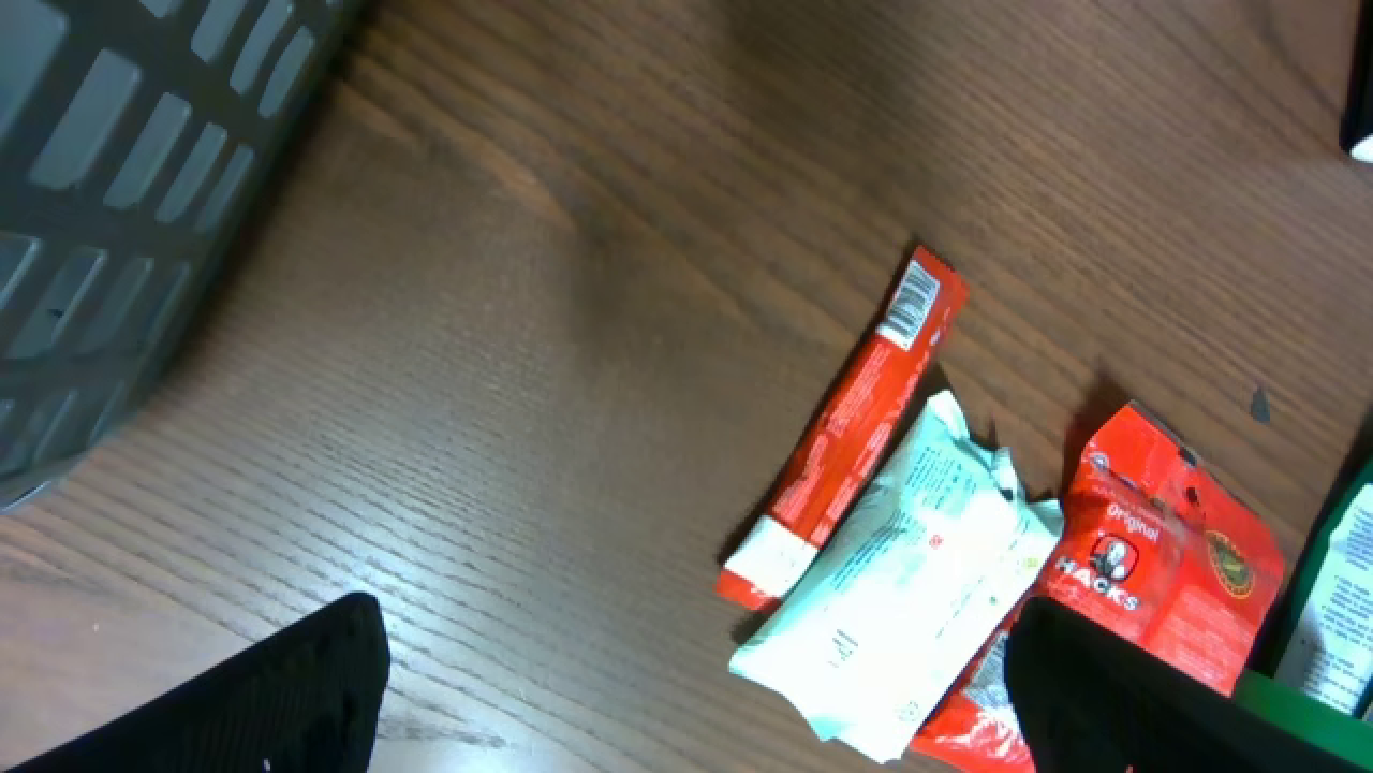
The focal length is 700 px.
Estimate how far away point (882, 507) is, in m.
0.263
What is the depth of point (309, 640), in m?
0.079
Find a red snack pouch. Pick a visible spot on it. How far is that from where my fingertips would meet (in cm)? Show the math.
Where the fingertips would meet: at (684, 635), depth ~ 9.5 cm
Red snack pouch: at (827, 473), depth ~ 26.8 cm
Forward = object depth - fingertip depth = 26.8 - 9.5 = 17.3 cm
Right of the fingertips ~ 5.3 cm
Down from the fingertips ~ -0.1 cm
Total distance = sqrt(forward**2 + right**2 + down**2) = sqrt(17.3**2 + 5.3**2 + (-0.1)**2) = 18.1 cm
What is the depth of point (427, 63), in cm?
24.3
